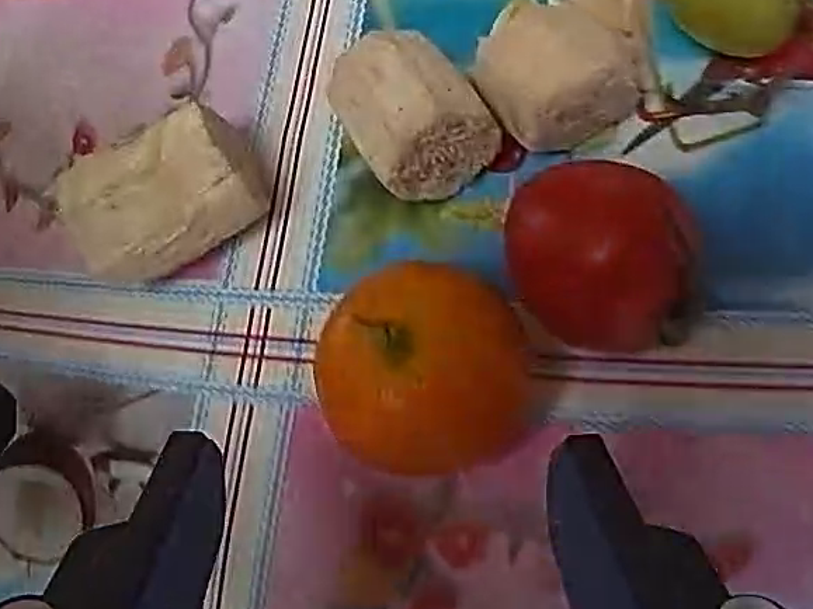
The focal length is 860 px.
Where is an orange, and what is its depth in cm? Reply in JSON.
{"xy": [423, 369], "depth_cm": 12.7}
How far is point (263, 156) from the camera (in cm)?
18.6
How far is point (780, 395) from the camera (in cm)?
13.5
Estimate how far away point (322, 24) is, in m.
0.19
